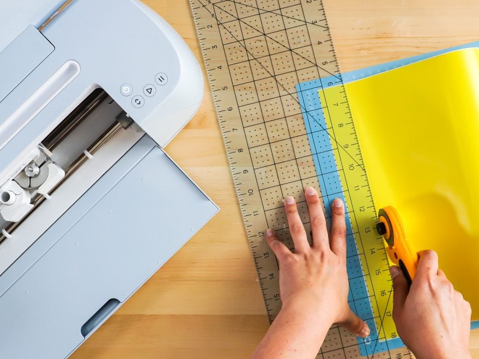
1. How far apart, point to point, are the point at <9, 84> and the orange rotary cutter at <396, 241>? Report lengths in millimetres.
approx 463 millimetres
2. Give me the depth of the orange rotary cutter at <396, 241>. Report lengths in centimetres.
69.2 centimetres from the camera.
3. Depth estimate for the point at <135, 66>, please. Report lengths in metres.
Roughly 0.544 metres from the viewpoint.
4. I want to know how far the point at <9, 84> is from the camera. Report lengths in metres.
0.525 metres.
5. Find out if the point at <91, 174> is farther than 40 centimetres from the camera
yes
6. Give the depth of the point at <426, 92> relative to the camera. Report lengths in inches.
Its depth is about 27.4 inches.
